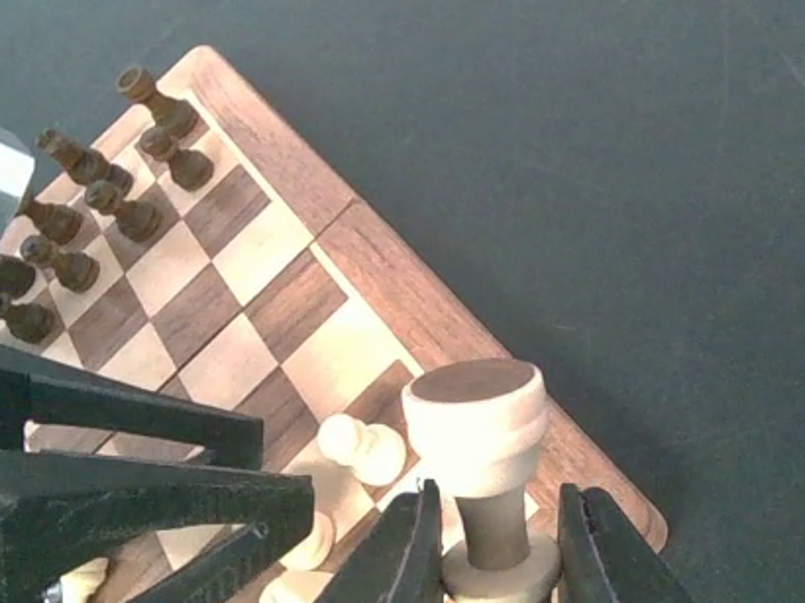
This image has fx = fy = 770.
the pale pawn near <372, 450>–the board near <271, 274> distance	3.5 inches
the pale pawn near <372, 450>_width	0.5 inches
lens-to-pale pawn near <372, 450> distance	7.9 inches
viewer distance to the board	10.3 inches
